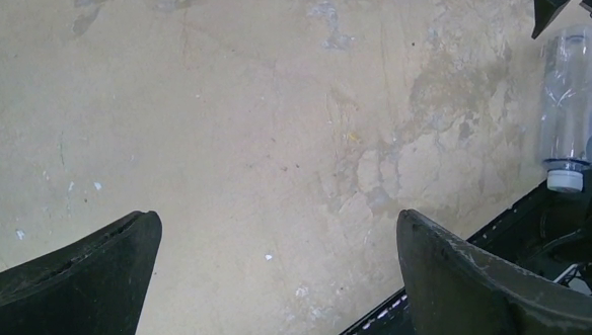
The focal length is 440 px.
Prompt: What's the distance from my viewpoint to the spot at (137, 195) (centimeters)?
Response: ~39.0 cm.

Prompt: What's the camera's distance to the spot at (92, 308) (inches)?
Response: ~4.0 in.

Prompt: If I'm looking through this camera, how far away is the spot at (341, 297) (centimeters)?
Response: ~41.9 cm.

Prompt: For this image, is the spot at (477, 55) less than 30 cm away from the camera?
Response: No.

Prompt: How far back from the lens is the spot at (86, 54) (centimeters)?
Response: ~39.4 cm.

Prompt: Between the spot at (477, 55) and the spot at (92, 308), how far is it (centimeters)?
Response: ~48.6 cm.

